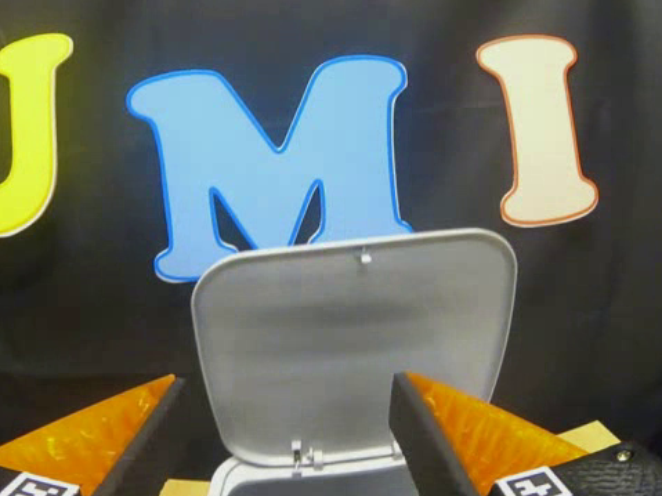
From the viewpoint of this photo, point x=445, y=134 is 55.2 centimeters away.
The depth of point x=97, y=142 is 49.4 centimeters.
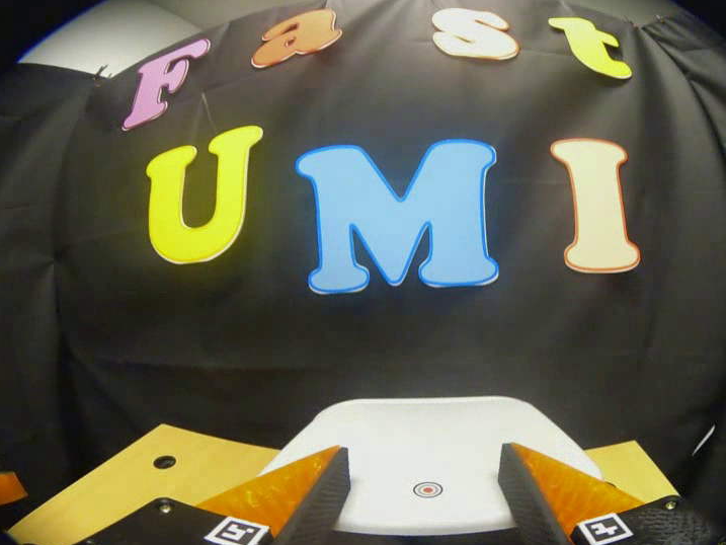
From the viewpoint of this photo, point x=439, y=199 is 54.1 centimeters away.
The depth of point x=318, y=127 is 58.0 centimeters.
